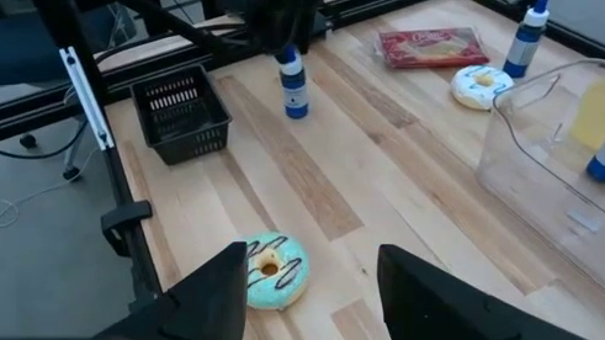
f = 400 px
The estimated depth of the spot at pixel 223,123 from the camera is 51.9 cm.
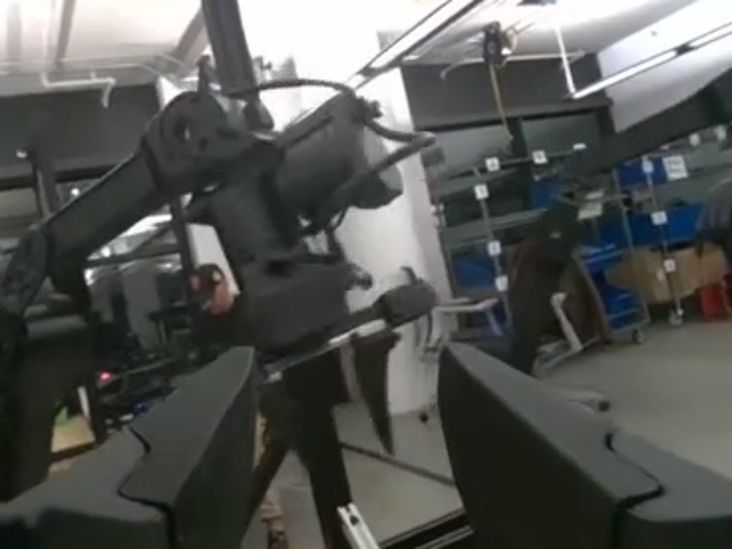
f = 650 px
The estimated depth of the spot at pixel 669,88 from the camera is 562.8 cm.
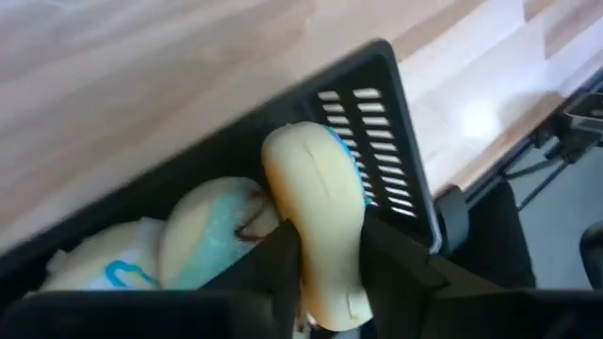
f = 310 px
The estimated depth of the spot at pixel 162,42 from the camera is 13.8 cm.
